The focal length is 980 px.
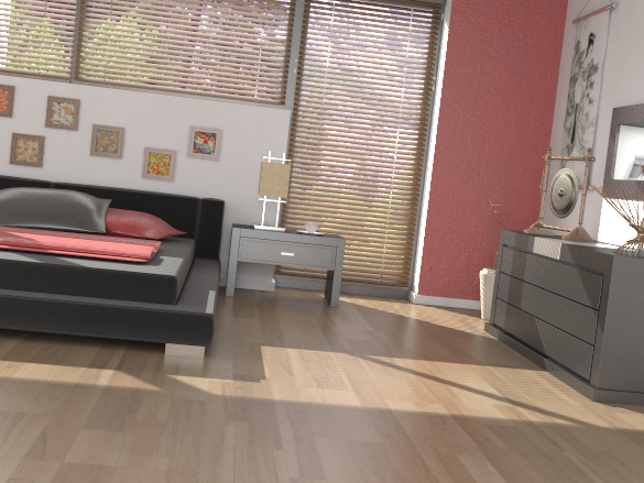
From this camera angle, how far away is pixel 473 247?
6.68 m

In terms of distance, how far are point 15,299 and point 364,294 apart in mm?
3302

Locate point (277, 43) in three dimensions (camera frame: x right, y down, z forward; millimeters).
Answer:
(-298, -1345, 6640)

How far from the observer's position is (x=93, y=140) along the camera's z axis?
247 inches

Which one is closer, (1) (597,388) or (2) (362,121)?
(1) (597,388)

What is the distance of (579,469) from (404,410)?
718 mm

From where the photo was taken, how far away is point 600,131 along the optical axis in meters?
5.77

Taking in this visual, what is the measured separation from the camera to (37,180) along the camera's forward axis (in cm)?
611

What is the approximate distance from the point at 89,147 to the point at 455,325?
102 inches

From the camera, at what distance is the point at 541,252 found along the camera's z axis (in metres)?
4.89

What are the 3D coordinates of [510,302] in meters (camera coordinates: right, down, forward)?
(1.03, 0.33, 5.33)

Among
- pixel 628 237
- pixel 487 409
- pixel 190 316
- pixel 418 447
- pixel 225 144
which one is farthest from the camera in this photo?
pixel 225 144

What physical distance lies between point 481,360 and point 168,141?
2.70 meters

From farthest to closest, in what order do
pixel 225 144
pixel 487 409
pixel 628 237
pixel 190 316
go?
1. pixel 225 144
2. pixel 628 237
3. pixel 190 316
4. pixel 487 409

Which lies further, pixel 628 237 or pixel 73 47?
pixel 73 47

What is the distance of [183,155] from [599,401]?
3348mm

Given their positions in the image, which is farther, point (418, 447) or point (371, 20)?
point (371, 20)

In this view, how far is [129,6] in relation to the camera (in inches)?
259

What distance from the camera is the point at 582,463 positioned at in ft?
9.88

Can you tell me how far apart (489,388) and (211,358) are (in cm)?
115

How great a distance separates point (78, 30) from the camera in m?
6.50

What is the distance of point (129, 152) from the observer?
632 centimetres

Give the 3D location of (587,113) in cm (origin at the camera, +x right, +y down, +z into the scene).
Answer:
(163, -79, 597)
